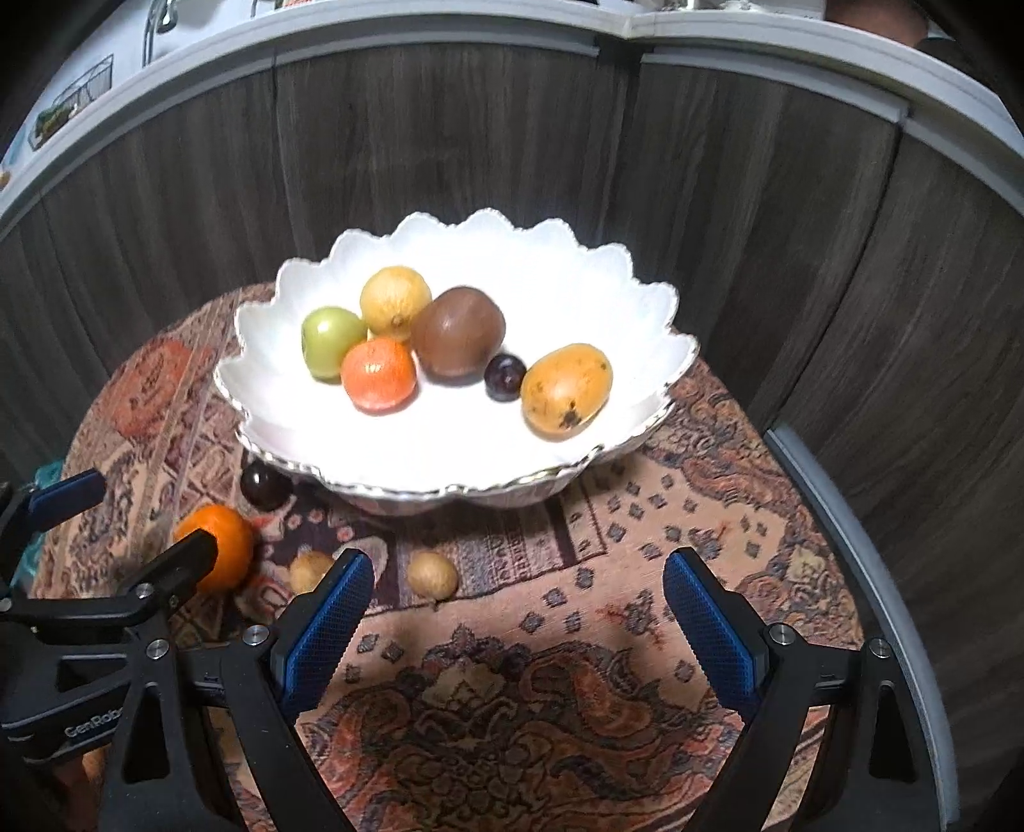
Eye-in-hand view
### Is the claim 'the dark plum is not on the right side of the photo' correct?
yes

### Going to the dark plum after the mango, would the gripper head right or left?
left

